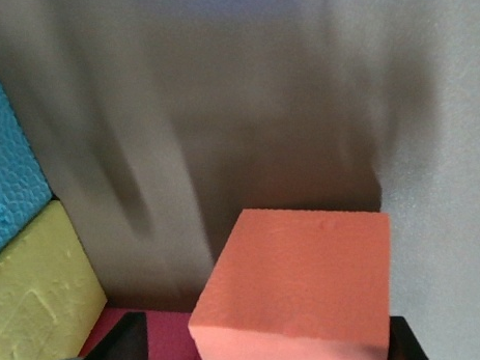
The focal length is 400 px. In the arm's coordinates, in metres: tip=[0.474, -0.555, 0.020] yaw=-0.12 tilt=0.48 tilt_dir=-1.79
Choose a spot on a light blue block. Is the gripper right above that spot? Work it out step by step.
Light blue block: at (3, 190)
Spot straight below the gripper: (266, 335)
Error right in the image ≈ -0.092 m
Error up in the image ≈ 0.063 m
Image right, in the arm's axes = (cos(yaw), sin(yaw)) = (cos(-0.12), sin(-0.12)) = (0.993, -0.120)
Image up, in the arm's axes = (-sin(yaw), cos(yaw)) = (0.120, 0.993)
Move = error right × image right + error up × image up = -0.092 × (0.993, -0.120) + 0.063 × (0.120, 0.993) = (-0.084, 0.074) m
Goal = tip + move = (0.474, -0.555) + (-0.084, 0.074) = (0.390, -0.481) m
Distance to move = √((-0.084)² + 0.074²) = 0.112 m
Lined up (within 0.02 m)? 0.112 ≥ 0.02, so no
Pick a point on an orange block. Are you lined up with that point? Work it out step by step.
Orange block: at (289, 324)
Spot straight below the gripper: (266, 335)
Error right in the image ≈ 0.011 m
Error up in the image ≈ 0.042 m
Image right, in the arm's axes = (cos(yaw), sin(yaw)) = (cos(-0.12), sin(-0.12)) = (0.993, -0.120)
Image up, in the arm's axes = (-sin(yaw), cos(yaw)) = (0.120, 0.993)
Move = error right × image right + error up × image up = 0.011 × (0.993, -0.120) + 0.042 × (0.120, 0.993) = (0.016, 0.040) m
Goal = tip + move = (0.474, -0.555) + (0.016, 0.040) = (0.490, -0.515) m
Distance to move = √(0.016² + 0.040²) = 0.043 m
Lined up (within 0.02 m)? 0.043 ≥ 0.02, so no
